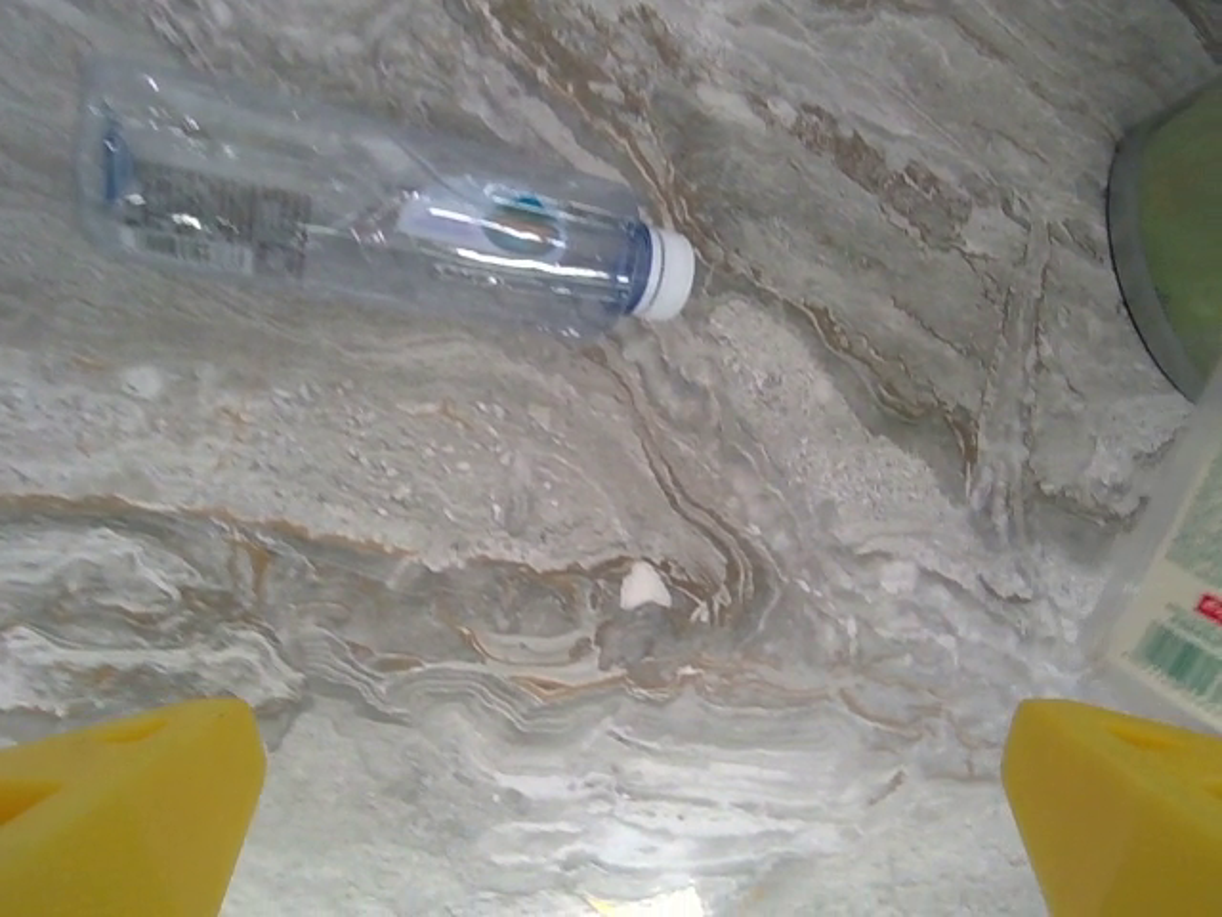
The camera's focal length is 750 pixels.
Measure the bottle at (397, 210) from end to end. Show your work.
Actual size: about 17.9 cm
Opposite edges: (76, 150), (694, 267)
Size in the image = sqrt((694 - 76)^2 + (267 - 150)^2) = 629 px
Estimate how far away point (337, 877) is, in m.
0.226
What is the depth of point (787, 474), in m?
0.324
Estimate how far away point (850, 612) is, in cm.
32.9
